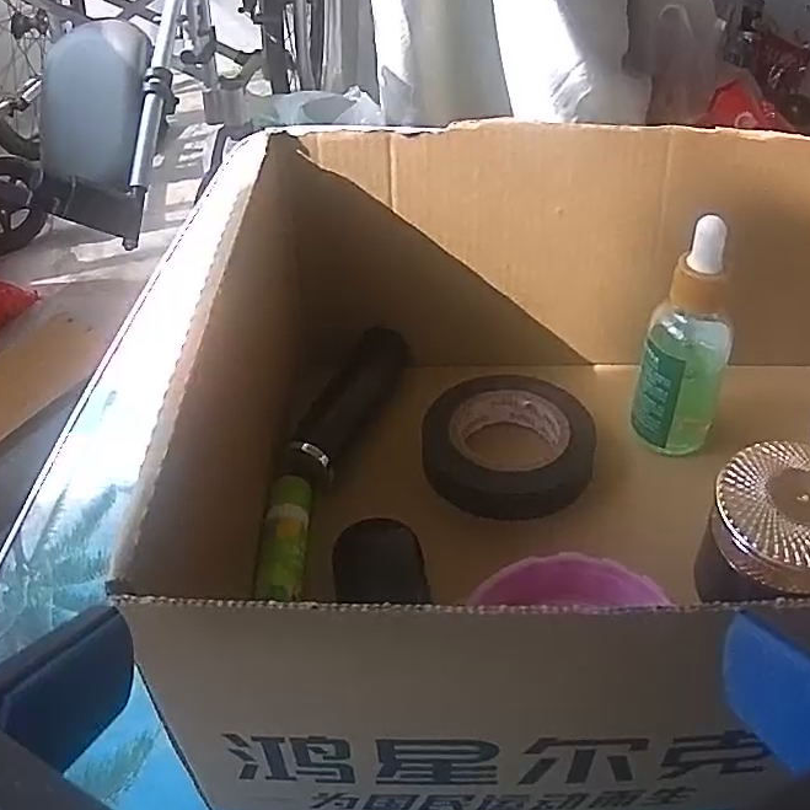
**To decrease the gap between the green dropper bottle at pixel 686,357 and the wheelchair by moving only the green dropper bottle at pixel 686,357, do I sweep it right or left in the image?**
left

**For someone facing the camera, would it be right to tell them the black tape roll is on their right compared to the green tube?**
no

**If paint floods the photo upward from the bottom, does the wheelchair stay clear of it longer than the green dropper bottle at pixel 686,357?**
yes

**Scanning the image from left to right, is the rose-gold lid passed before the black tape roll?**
no

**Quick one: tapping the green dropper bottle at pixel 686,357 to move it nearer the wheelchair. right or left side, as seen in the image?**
right

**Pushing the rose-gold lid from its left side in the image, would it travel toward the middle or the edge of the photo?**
the edge

